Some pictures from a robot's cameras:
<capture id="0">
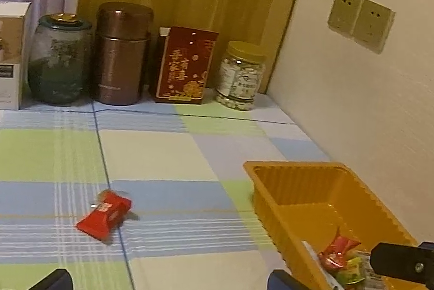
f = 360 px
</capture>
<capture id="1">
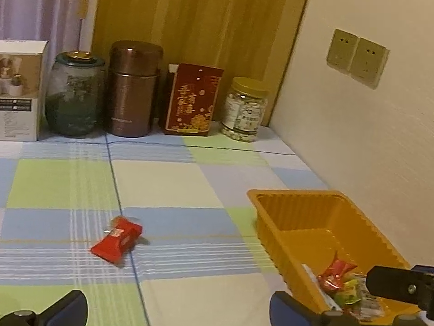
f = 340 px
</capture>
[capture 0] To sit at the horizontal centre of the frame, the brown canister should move right.
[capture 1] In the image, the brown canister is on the left.
